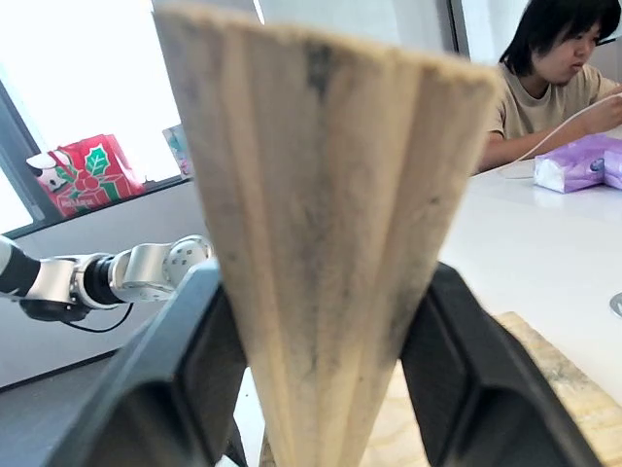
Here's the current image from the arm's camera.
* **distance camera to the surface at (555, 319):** 28.7 centimetres.
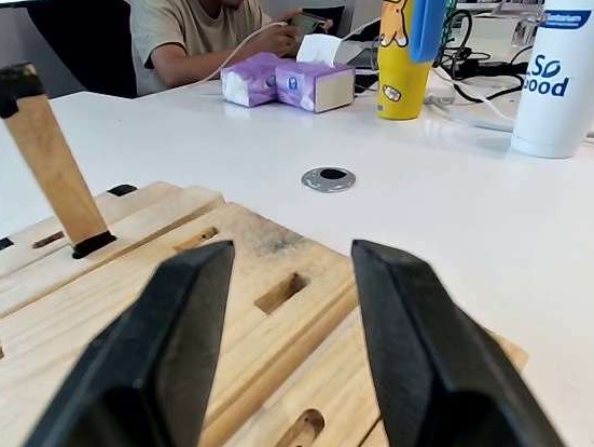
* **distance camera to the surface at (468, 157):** 39.3 centimetres.
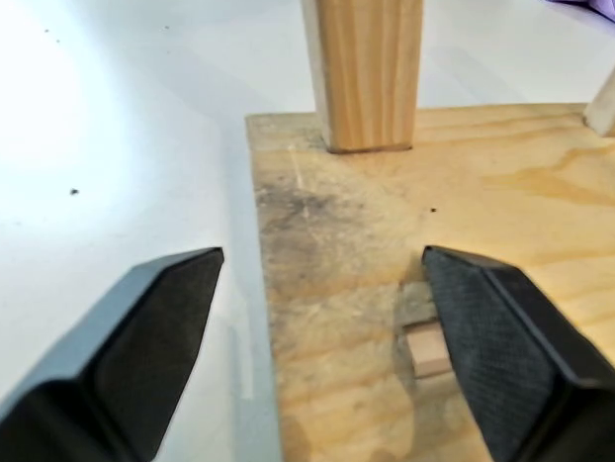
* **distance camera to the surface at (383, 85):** 12.4 centimetres.
